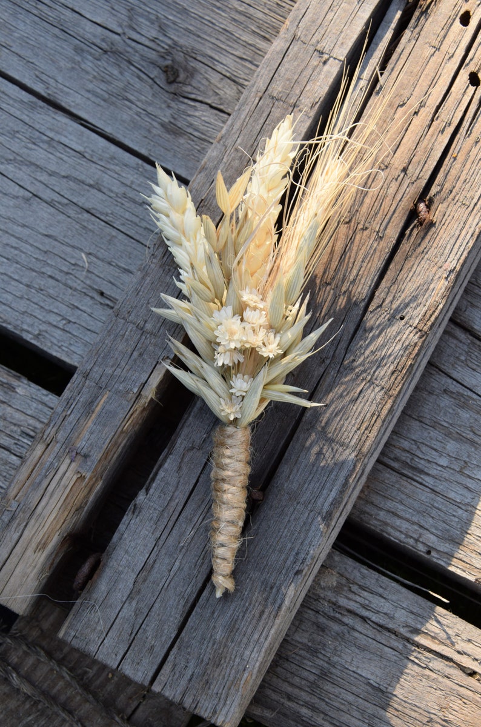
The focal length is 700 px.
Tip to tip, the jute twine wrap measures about 54 millimeters.
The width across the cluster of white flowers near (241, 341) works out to 20 millimeters.
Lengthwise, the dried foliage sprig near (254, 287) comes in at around 167 millimeters.
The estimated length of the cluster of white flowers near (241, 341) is 39 millimeters.
